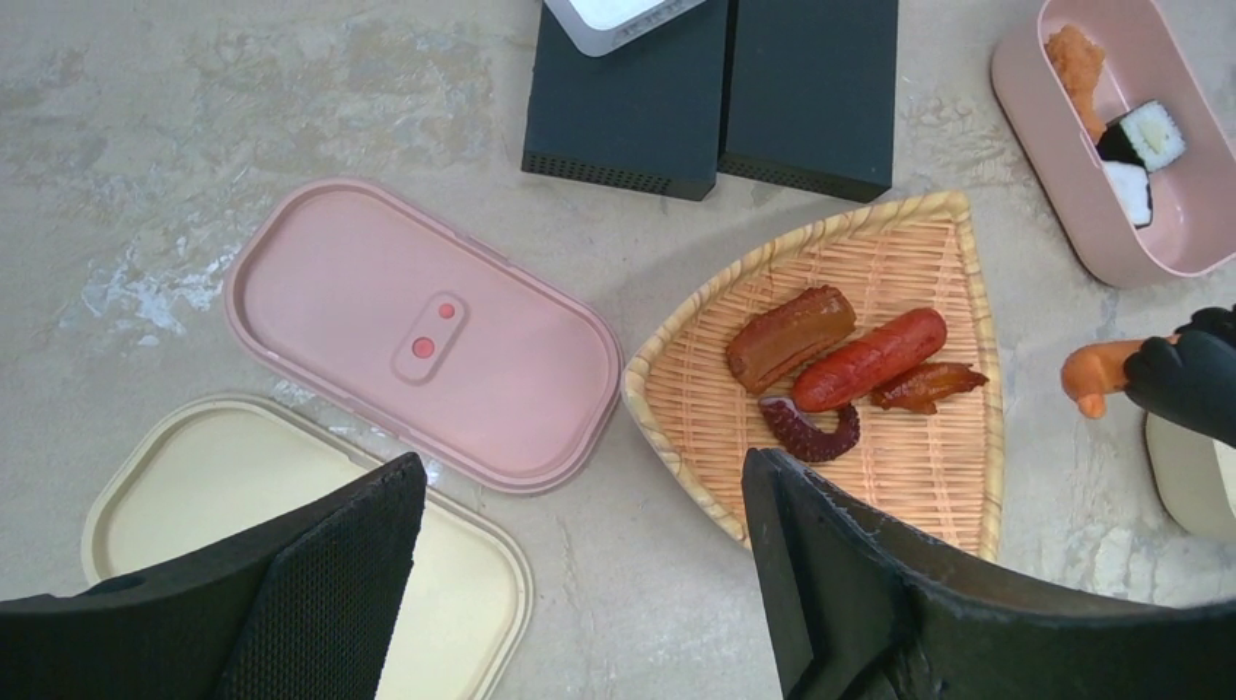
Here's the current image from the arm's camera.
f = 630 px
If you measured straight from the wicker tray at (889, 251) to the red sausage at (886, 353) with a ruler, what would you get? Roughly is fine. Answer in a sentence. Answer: A straight line from the wicker tray at (889, 251) to the red sausage at (886, 353) would be 6 cm long.
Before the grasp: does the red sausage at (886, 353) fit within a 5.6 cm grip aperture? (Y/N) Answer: Y
